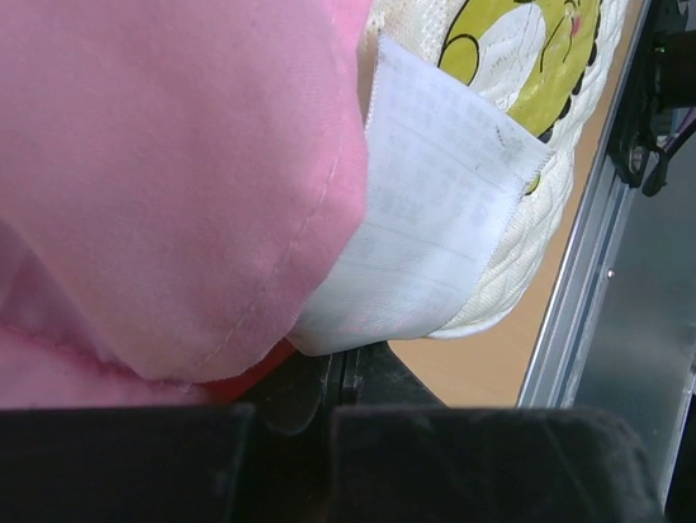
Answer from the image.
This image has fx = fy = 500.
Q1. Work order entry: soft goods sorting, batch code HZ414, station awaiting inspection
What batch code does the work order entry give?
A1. The batch code is HZ414.

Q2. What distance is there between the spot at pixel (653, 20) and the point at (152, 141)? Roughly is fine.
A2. 48 cm

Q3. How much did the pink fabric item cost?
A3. The photo doesn't show a price for it, so I can't tell.

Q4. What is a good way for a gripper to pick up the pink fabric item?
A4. Pinch a fold of the cloth gently and lift slowly so that it doesn't snag or pull at the stitching.

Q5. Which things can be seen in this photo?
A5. There is a pink fabric item, a white fabric tag, a quilted white item with a yellow cartoon print, dark gripper jaws, a tan surface and a metal frame.

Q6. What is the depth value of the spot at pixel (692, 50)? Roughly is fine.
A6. 38 cm

